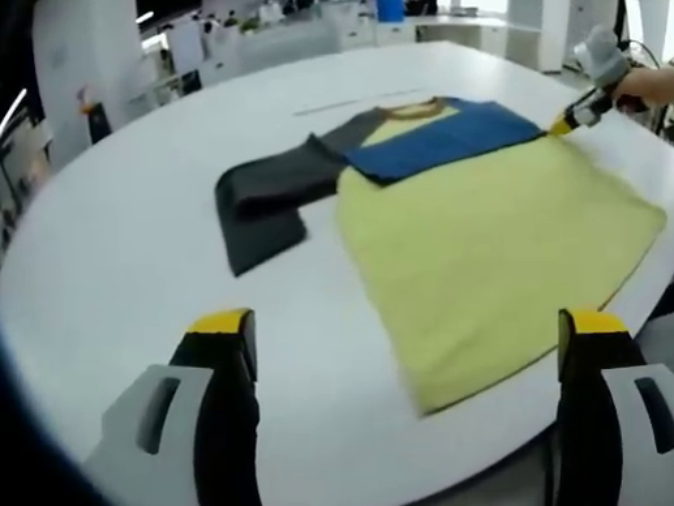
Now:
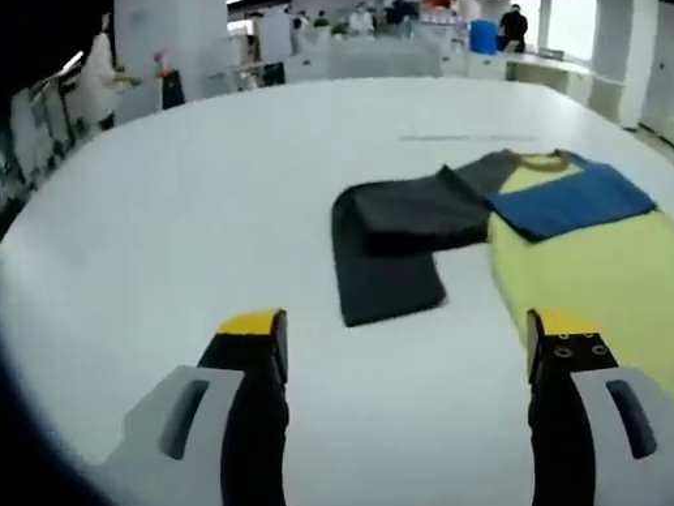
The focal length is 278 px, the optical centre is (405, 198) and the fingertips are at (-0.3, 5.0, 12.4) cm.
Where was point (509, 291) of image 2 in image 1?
[348, 232]
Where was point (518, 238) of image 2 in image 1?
[369, 184]
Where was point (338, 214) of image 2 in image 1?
[221, 193]
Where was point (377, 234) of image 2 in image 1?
[241, 203]
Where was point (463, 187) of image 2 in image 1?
[324, 149]
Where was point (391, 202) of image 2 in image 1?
[255, 175]
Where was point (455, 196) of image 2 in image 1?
[318, 158]
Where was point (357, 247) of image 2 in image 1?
[236, 216]
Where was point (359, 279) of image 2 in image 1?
[239, 240]
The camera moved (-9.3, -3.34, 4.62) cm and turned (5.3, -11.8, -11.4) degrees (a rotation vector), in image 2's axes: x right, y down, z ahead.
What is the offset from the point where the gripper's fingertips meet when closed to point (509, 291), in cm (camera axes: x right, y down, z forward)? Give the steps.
Match in image 1: (348, 232)
Lens distortion: too large to triangulate
Depth ≈ 23.3 cm
Right of the camera ≈ 9.5 cm
Down from the camera ≈ 8.6 cm
From the fingertips = (right, down, depth) − fingertips = (9.5, 8.6, 23.3) − (-0.3, 5.0, 12.4) = (9.8, 3.6, 10.9) cm
Between the fingers? no
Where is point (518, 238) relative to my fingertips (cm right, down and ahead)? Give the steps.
Match in image 1: (369, 184)
Lens distortion: too large to triangulate
Depth ≈ 28.8 cm
Right of the camera ≈ 12.5 cm
Down from the camera ≈ 4.4 cm
From the fingertips = (right, down, depth) − fingertips = (12.5, 4.4, 28.8) − (-0.3, 5.0, 12.4) = (12.8, -0.6, 16.4) cm
Between the fingers? no
